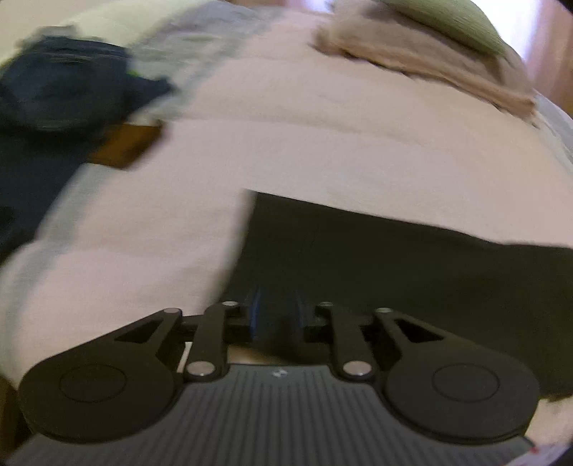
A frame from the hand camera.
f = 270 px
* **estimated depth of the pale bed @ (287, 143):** 343 mm
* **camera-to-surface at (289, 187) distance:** 292 mm
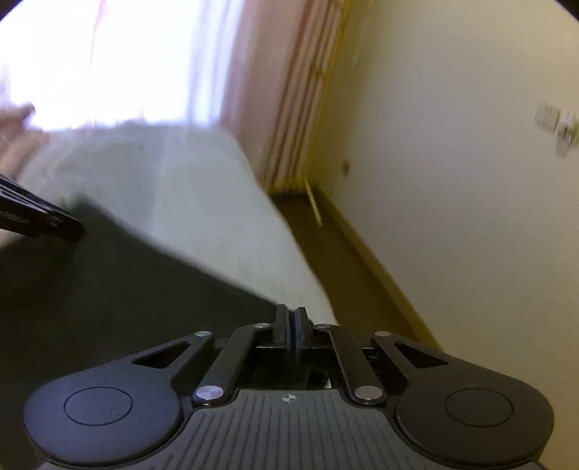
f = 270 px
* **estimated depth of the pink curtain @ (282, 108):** 1332 mm
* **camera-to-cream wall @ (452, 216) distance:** 831 mm
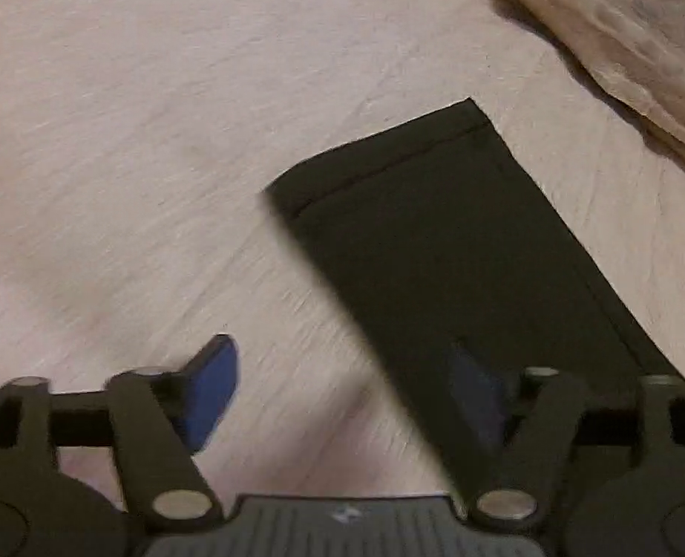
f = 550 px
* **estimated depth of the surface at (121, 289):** 169 mm
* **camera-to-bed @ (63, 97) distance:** 189 mm
